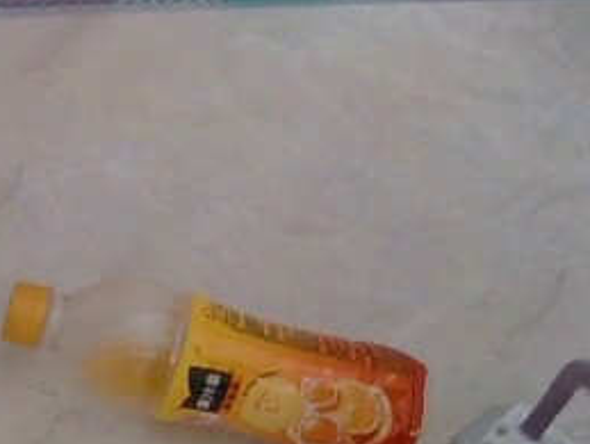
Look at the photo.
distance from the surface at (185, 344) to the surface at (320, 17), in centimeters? about 34.7 cm
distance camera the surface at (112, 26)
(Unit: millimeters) about 587 mm
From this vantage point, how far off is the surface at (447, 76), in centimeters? about 68.7 cm
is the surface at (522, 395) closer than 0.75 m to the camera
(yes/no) yes
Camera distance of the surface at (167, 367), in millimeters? about 400 mm
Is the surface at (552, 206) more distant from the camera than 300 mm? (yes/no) yes
